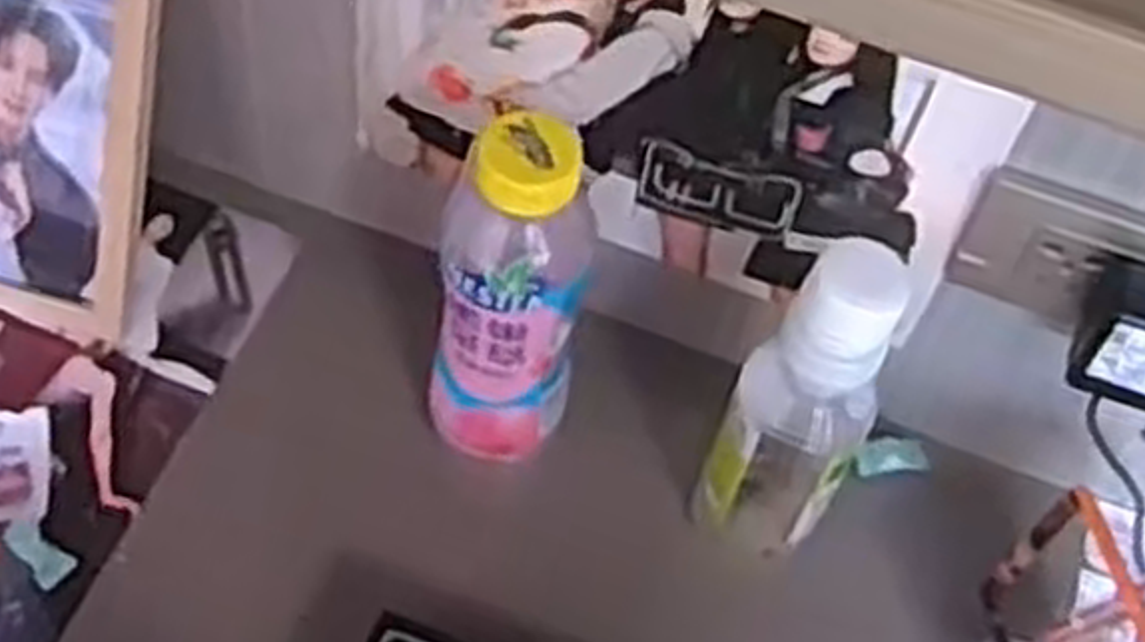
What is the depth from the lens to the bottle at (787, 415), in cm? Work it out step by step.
Edge pixels: (885, 244), (736, 543)
Real span parallel to the image plane ≈ 14.4 cm
Apparent span = sqrt((885 - 736)^2 + (543 - 244)^2) = 334 px
Focal length ≈ 1550 px
Distance from the camera = focal length * real span / apparent span = 1550 * 14.4 / 334 = 66.8 cm
